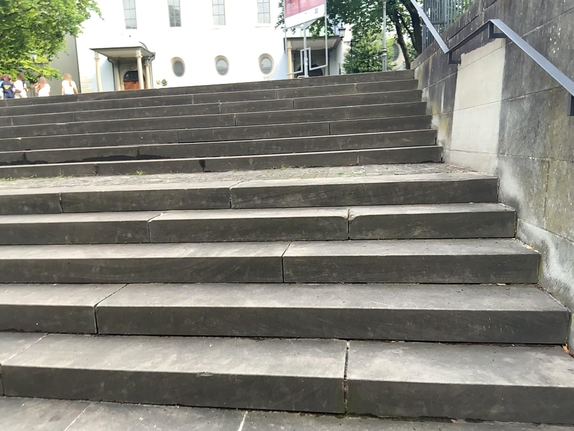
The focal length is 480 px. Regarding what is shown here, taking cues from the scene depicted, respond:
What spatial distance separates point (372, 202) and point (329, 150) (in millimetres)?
1691

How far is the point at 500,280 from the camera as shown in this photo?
223cm

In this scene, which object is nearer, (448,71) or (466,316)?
(466,316)

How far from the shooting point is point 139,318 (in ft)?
7.35

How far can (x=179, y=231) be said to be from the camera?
2.96 m

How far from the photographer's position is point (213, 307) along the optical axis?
2174 millimetres

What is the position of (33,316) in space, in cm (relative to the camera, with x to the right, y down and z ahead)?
(-123, 50, 237)

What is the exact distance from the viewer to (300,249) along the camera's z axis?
8.66ft

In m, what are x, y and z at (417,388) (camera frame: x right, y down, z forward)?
(0.49, 0.62, 1.73)

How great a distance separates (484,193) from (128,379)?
2.11 m

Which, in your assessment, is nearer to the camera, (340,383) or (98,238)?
(340,383)

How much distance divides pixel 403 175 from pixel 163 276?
1615 millimetres

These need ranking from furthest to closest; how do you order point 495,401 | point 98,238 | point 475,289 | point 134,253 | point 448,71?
point 448,71 → point 98,238 → point 134,253 → point 475,289 → point 495,401

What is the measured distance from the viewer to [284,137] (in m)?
4.84

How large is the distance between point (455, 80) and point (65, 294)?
3.19 meters

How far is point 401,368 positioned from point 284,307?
56 centimetres

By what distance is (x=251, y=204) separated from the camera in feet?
10.2

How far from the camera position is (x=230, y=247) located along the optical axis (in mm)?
2740

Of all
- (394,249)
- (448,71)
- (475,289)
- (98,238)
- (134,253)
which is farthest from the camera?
(448,71)

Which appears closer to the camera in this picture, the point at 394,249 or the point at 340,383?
the point at 340,383

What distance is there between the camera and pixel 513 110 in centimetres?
255

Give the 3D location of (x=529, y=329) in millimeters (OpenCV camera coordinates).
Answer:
(997, 461, 1931)

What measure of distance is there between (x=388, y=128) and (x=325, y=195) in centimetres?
201
